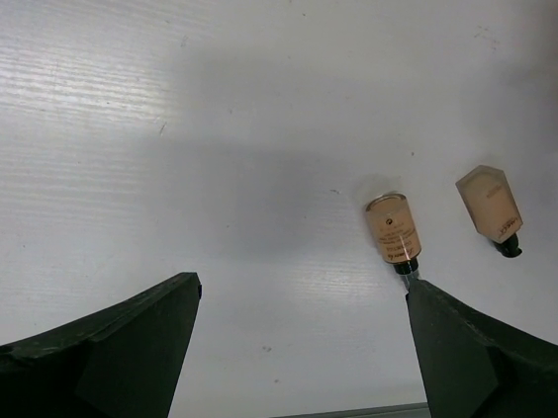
Question: Does a 0.7 inches opening suffice to grasp the bottle at pixel column 485, row 188 across its width? Return JSON.
Answer: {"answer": false}

Question: camera to the bottle at pixel column 485, row 188 distance pls
Measure in inches. Return JSON.
Answer: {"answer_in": 13.6}

